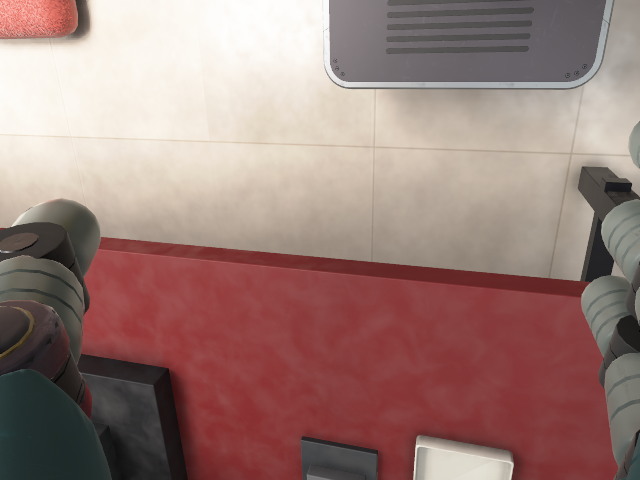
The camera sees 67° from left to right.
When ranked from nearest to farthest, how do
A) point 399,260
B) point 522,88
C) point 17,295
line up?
point 17,295, point 522,88, point 399,260

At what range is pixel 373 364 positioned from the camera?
676 mm

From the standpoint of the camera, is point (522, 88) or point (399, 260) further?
point (399, 260)

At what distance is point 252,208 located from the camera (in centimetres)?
152.2

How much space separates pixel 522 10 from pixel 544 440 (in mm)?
739

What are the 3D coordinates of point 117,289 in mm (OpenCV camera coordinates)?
(-311, 76, 748)

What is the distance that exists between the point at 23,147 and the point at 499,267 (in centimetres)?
160.0

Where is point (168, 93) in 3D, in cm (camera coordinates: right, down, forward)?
(-45.1, -43.6, 144.9)

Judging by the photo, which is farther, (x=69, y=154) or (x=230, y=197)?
(x=69, y=154)

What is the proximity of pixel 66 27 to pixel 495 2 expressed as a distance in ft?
3.776

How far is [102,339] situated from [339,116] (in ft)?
2.780

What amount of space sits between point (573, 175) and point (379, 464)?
0.904 meters

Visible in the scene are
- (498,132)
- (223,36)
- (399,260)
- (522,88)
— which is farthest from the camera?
(399,260)

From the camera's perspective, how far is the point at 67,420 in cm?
10.8

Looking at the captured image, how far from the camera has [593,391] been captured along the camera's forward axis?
605 mm

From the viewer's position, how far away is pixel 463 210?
1.351 m

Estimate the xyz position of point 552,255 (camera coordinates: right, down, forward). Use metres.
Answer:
(0.637, 0.042, 1.334)

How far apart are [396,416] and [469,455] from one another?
0.108 metres

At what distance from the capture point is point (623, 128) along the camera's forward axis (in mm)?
1174

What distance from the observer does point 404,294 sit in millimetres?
623

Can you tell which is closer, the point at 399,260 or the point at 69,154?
the point at 399,260

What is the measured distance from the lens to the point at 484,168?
129.4cm

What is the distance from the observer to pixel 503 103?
122.2 centimetres
